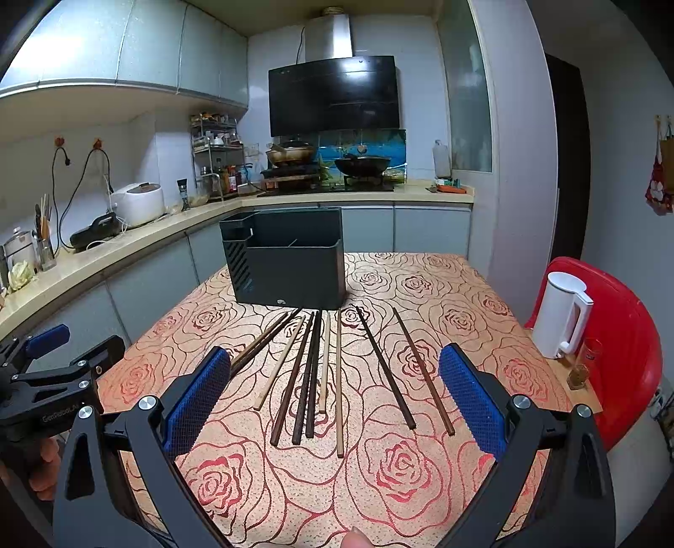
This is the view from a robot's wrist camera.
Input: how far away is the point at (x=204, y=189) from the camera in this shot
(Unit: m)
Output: 1.425 m
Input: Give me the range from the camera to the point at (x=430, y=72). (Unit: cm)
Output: 125.3 cm
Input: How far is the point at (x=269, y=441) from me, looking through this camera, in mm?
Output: 213 mm
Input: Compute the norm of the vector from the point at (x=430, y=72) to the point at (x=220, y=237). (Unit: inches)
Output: 66.3 in
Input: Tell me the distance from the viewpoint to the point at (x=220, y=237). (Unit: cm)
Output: 116.4 cm
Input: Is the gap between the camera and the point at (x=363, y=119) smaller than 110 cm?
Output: No
